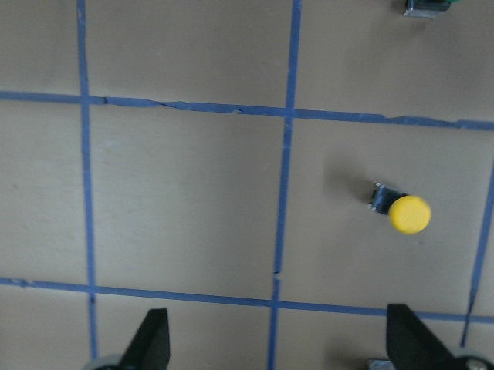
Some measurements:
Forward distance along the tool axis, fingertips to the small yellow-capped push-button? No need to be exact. 20 cm
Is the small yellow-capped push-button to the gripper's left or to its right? right
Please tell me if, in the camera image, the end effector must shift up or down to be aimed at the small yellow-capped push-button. up
